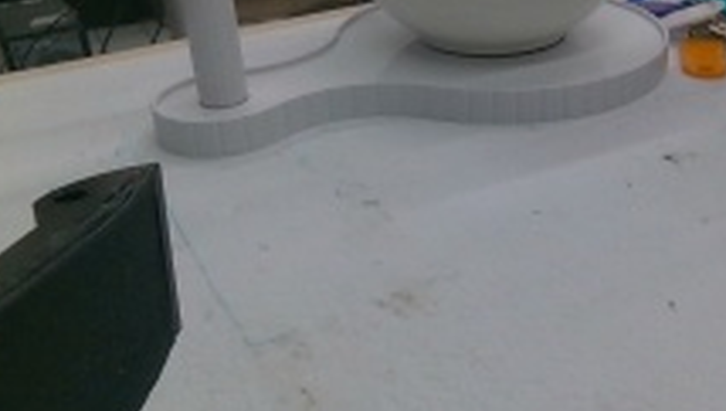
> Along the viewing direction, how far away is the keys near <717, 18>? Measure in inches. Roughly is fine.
Approx. 15in
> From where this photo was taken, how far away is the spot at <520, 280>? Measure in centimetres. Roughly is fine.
Approx. 22cm
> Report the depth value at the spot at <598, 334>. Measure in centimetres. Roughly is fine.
Approx. 19cm
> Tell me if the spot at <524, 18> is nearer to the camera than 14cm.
No
